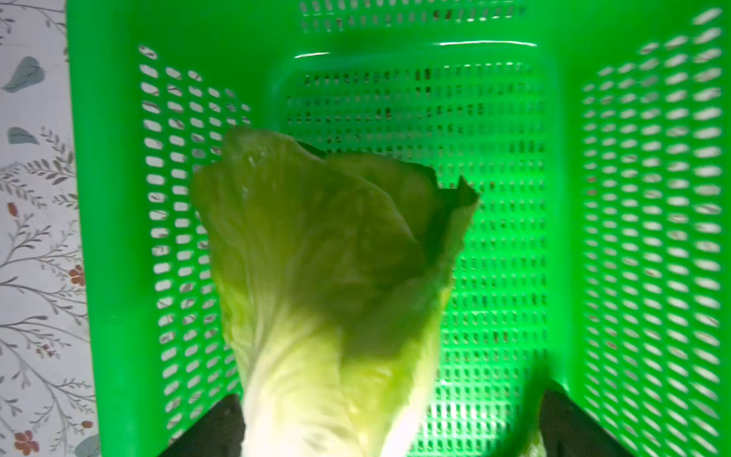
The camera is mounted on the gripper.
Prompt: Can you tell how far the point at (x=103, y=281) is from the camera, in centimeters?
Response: 12.7 cm.

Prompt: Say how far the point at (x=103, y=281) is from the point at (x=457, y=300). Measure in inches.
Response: 7.1 in.

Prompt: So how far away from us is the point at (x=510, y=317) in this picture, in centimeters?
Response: 20.4 cm.

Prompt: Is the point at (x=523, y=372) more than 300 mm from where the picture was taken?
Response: No.

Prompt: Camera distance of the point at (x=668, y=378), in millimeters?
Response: 144 mm.

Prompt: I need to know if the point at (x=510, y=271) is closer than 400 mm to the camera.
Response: Yes.

